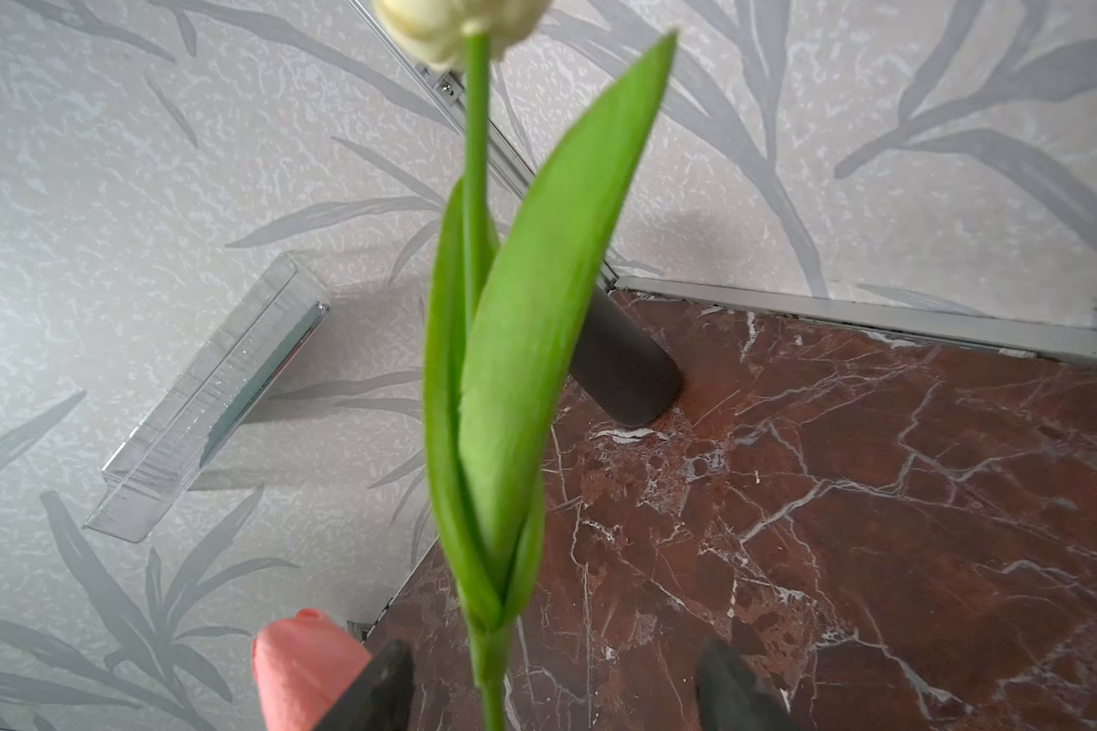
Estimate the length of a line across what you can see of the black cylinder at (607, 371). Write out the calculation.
Real span ≈ 9.0 cm
Endpoints: (587, 392), (646, 333)
Apparent span = √((646 − 587)² + (392 − 333)²) = 83 px
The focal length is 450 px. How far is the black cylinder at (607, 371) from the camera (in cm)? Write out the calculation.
Distance = focal length × real span / apparent span = 450 × 9.0 / 83 = 48.8 cm
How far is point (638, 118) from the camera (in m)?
0.069
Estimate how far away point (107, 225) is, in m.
0.521
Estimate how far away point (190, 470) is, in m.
0.543
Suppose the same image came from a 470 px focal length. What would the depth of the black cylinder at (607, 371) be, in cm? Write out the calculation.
Distance = focal length × real span / apparent span = 470 × 9.0 / 83 = 51.0 cm
